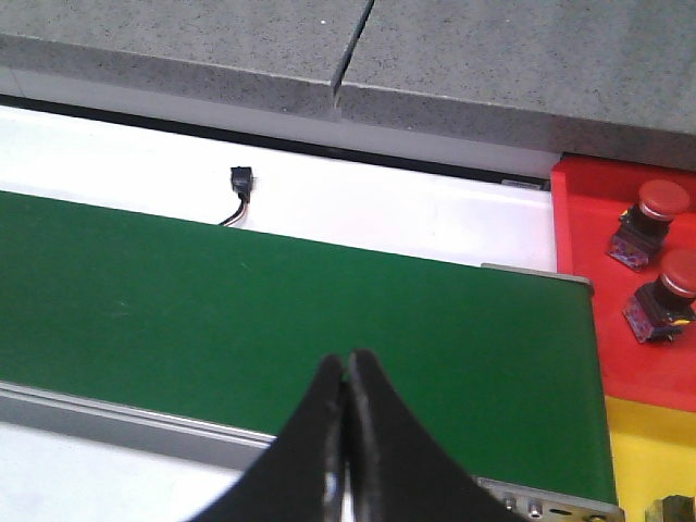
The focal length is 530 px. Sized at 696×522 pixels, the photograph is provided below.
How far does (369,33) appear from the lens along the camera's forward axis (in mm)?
549

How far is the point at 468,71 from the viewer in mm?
505

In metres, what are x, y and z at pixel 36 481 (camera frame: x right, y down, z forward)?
(-0.198, 0.150, 0.348)

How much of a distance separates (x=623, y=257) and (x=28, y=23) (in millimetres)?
612

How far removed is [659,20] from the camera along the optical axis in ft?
1.91

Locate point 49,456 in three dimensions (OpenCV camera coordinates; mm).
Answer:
(-196, 138, 358)

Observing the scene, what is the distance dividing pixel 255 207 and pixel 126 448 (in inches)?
9.41

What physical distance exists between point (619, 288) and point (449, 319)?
0.630ft

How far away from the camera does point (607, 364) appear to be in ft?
1.35

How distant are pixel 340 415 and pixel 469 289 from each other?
29.6 cm

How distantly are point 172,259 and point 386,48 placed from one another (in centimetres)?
30.1

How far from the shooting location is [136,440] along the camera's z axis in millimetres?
347

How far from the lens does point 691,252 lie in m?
0.39

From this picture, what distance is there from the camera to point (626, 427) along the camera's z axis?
14.65 inches

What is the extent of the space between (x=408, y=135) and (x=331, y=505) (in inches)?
19.31

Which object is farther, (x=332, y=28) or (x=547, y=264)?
(x=332, y=28)

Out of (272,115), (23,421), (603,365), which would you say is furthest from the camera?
(272,115)

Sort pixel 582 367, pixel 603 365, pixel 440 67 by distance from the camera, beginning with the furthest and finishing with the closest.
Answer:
pixel 440 67, pixel 603 365, pixel 582 367

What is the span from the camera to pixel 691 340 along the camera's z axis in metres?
0.42

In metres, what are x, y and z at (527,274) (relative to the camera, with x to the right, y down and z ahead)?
(0.130, 0.018, 0.380)

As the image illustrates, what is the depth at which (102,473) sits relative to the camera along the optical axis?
0.35 m

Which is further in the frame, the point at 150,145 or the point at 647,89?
the point at 150,145

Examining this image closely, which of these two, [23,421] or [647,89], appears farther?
[647,89]
